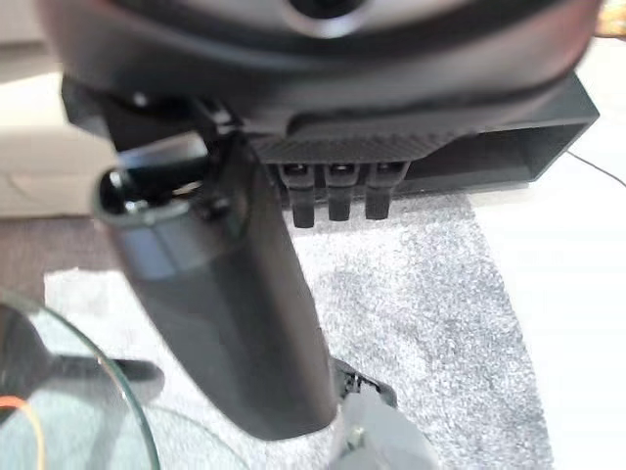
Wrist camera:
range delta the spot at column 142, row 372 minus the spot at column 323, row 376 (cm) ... 44
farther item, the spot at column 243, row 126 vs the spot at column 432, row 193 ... spot at column 432, row 193
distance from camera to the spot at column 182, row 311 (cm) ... 6
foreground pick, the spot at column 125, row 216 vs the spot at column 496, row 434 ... spot at column 125, row 216
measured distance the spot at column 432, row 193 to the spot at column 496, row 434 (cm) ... 46
